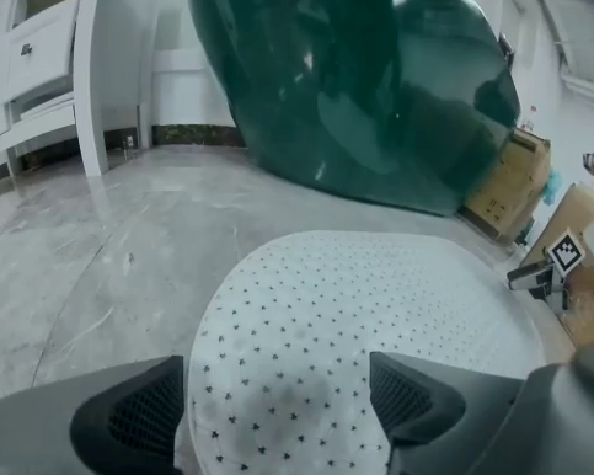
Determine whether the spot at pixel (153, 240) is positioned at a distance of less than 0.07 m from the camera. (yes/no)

no

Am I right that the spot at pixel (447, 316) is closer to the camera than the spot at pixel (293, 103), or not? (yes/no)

yes

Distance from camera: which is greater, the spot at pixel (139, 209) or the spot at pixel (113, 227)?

spot at pixel (139, 209)

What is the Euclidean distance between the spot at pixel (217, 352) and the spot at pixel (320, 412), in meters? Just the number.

0.080

